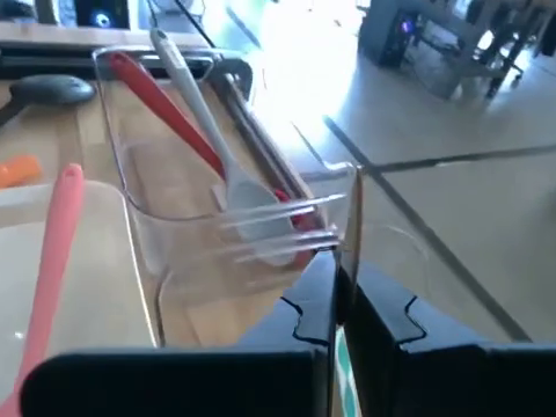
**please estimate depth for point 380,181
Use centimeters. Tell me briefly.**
From the lens, point 380,181 is about 197.5 centimeters away.

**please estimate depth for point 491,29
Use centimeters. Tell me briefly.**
From the lens, point 491,29 is about 285.6 centimeters away.

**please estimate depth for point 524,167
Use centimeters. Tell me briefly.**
From the lens, point 524,167 is about 236.6 centimeters away.

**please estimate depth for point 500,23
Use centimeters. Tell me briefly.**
From the lens, point 500,23 is about 282.8 centimeters away.

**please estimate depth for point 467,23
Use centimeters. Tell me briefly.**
From the lens, point 467,23 is about 274.7 centimeters away.

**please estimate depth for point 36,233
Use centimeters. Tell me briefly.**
From the lens, point 36,233 is about 28.3 centimeters away.

